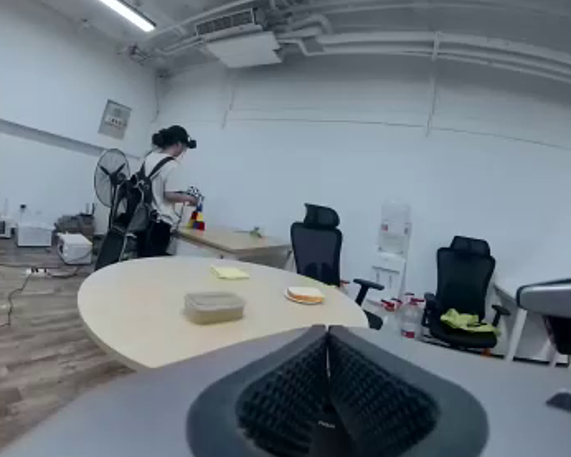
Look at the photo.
**Which one is less deep in the scene, the spot at pixel 334,192 or the spot at pixel 117,65?**
spot at pixel 334,192

**What's the distance from my viewpoint to the spot at pixel 416,17? (Unit: m) Round it. Digits only.**
1.9

**What distance is the spot at pixel 165,109 from the camera at? (Unit: m) Round it. Digits only.**
3.8

**If I drew a straight line from the spot at pixel 165,109 to the spot at pixel 540,106, how long would it be? (Unit: m) Round it. Digits only.**
5.2

